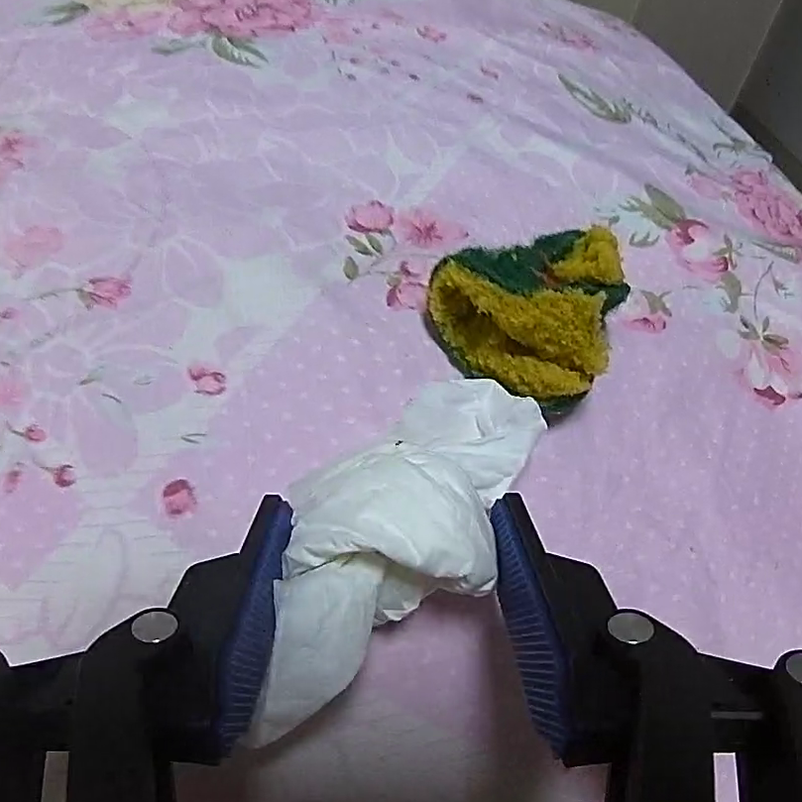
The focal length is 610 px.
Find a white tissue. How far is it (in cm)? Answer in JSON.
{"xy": [388, 526], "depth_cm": 10.5}
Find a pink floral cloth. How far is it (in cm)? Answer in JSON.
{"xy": [52, 262], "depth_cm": 16.4}
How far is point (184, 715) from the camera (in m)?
0.063
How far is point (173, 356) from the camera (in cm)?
15.3
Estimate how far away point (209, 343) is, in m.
0.158
